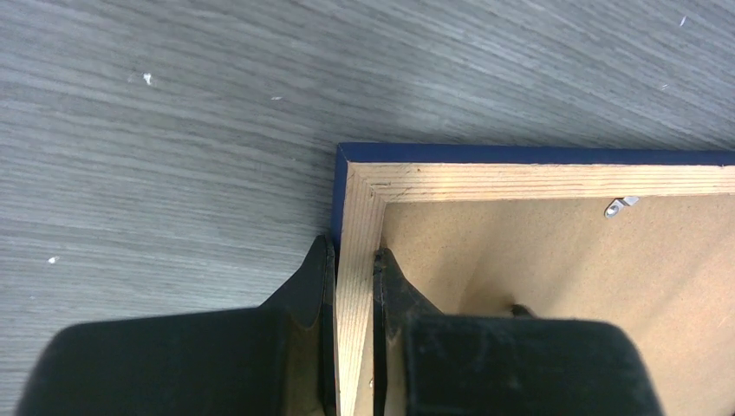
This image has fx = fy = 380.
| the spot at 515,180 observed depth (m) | 0.138 |
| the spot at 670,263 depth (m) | 0.209 |
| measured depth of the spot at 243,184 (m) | 0.131 |
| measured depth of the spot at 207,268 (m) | 0.144 |
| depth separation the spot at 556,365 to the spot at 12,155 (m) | 0.077 |
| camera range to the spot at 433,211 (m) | 0.149 |
